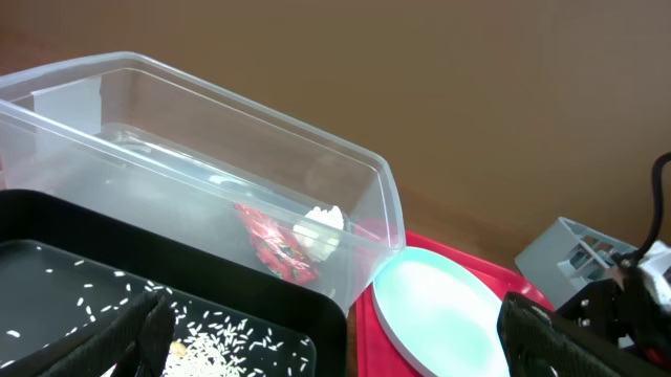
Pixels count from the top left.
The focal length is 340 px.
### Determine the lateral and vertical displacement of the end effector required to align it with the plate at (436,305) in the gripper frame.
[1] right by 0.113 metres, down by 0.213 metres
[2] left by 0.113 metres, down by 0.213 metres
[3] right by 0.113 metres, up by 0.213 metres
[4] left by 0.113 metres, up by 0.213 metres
[1]

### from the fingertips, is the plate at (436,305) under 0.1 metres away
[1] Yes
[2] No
[2]

